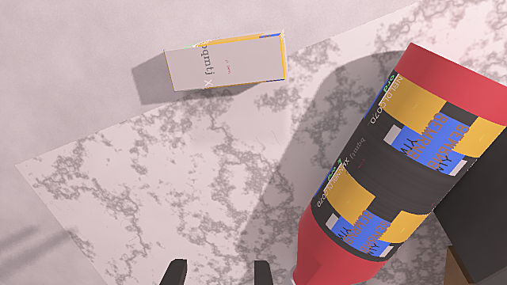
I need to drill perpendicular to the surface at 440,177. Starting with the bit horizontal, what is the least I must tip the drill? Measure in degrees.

75 degrees

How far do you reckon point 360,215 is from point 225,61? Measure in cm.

11.1 cm

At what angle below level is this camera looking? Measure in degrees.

63 degrees

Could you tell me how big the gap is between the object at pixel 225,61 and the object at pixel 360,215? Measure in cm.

4.9 cm

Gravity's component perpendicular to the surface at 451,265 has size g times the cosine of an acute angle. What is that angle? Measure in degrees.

90 degrees

